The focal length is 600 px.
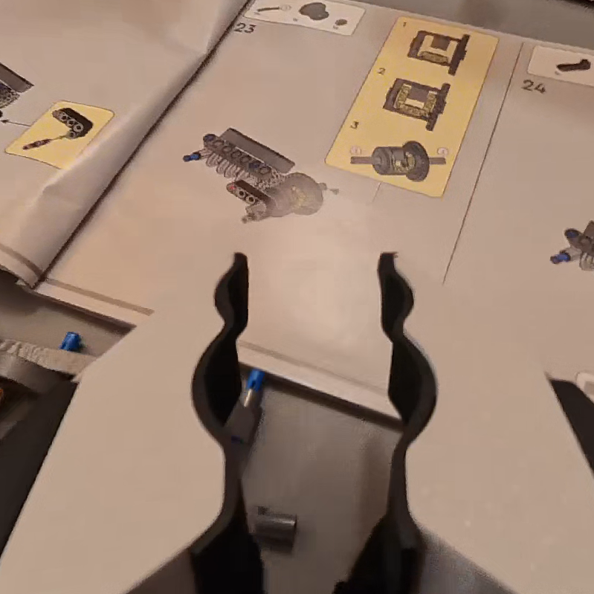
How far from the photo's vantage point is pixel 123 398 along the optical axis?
0.09m

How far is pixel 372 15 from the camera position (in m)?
0.28

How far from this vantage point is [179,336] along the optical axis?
0.10 m

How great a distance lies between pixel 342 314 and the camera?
200 mm

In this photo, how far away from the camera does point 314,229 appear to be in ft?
0.72

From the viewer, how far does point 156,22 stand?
11.01 inches

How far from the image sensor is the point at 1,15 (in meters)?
0.30
